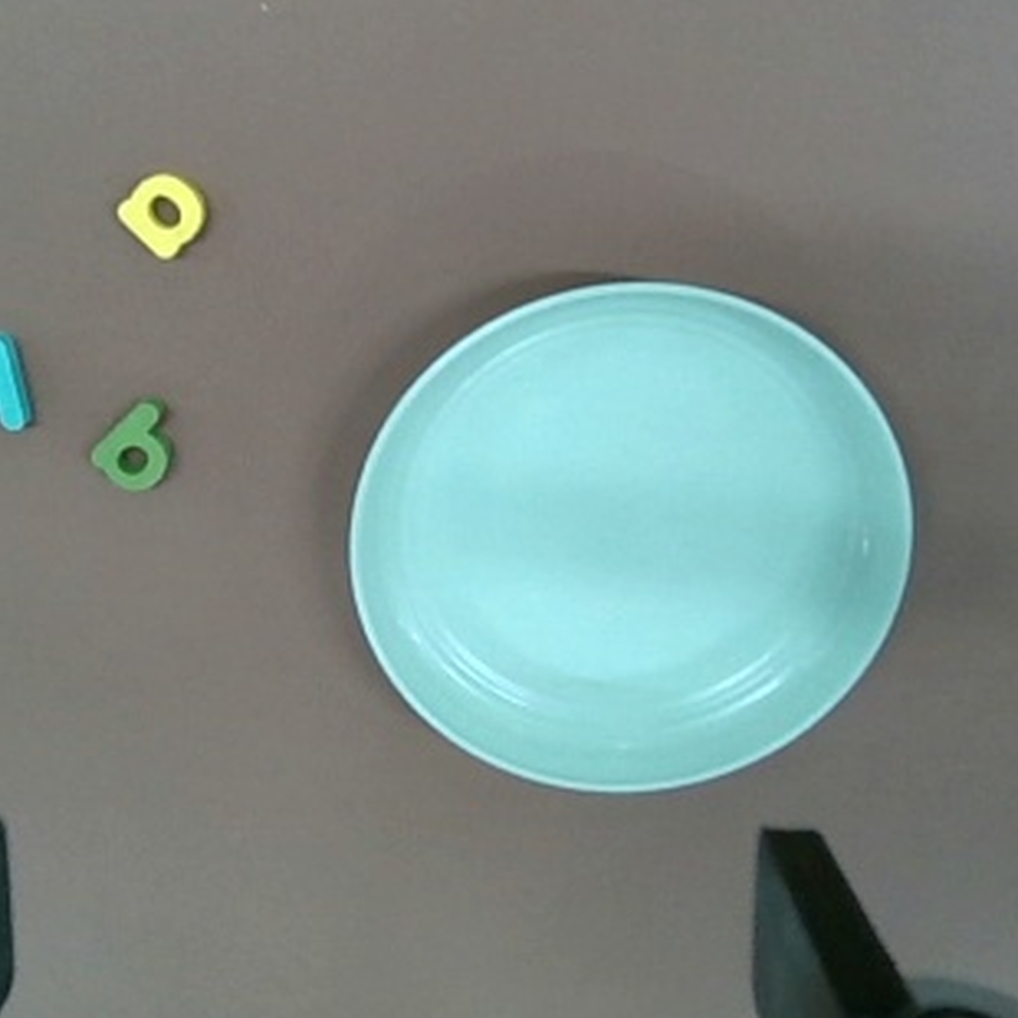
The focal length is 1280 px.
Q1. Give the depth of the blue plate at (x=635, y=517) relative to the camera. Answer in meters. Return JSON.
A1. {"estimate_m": 0.467}

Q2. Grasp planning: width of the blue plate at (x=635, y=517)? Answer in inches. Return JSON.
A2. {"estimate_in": 7.7}

